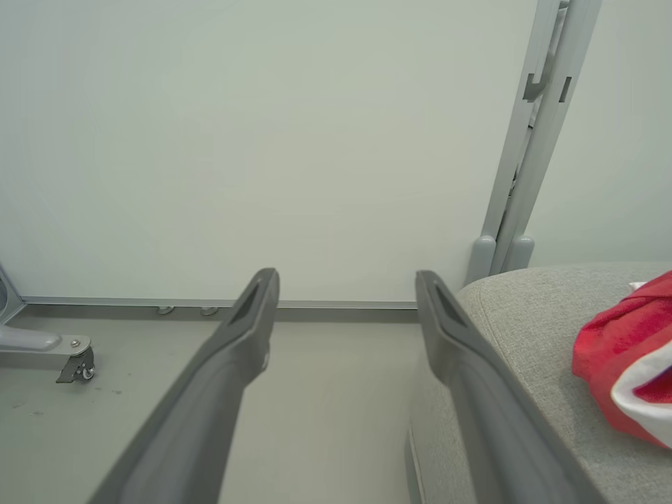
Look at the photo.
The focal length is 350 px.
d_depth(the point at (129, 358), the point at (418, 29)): 22.3 cm
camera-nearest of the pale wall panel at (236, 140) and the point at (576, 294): The point at (576, 294)
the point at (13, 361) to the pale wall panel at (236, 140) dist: 65.1 cm
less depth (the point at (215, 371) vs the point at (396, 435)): The point at (215, 371)
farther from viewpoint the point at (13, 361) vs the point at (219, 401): The point at (13, 361)
